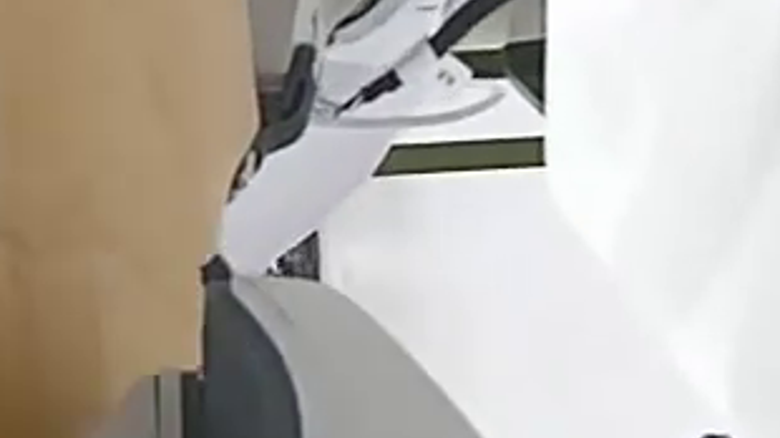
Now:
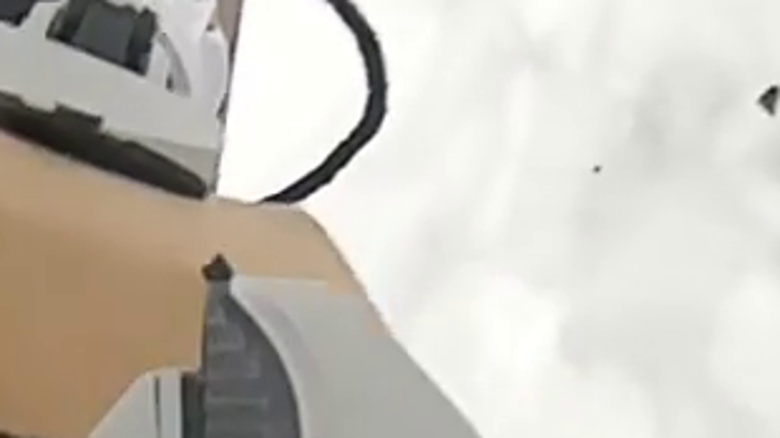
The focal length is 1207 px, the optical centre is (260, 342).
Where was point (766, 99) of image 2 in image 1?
out of view
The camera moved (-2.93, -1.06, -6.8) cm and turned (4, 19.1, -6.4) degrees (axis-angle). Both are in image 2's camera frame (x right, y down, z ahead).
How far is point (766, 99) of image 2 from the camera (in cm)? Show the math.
Match in image 1: out of view, so can't triangulate
Estimated depth ≈ 33.3 cm
